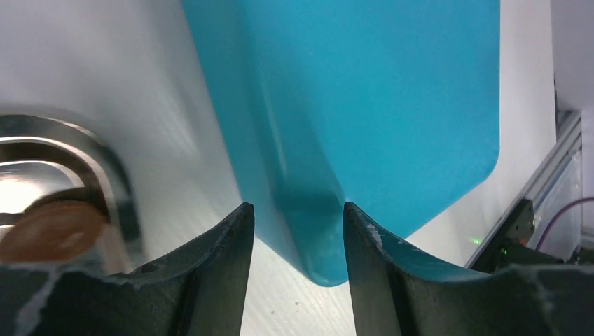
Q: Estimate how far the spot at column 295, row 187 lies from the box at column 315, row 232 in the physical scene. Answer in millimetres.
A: 24 millimetres
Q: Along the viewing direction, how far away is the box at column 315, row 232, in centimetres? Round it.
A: 14 centimetres
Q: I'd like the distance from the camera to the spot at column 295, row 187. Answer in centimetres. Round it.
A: 13 centimetres
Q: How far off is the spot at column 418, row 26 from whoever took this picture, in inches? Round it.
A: 6 inches
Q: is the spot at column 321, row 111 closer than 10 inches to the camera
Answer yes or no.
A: Yes
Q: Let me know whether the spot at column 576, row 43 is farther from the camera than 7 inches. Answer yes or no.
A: Yes
